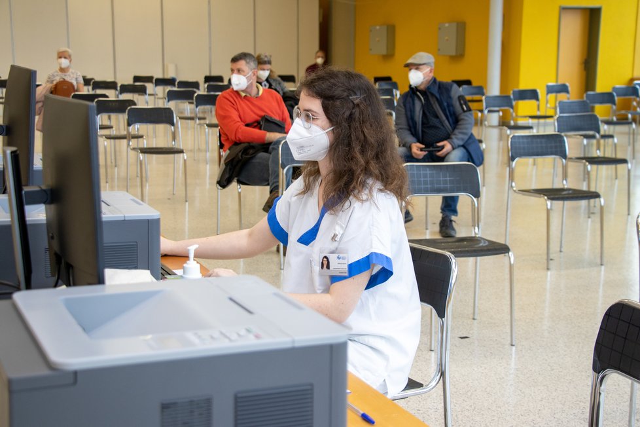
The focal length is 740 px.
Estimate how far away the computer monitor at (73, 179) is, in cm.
116.0
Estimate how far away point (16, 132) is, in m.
1.800
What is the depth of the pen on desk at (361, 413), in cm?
126.6
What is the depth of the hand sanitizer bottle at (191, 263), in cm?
148.5
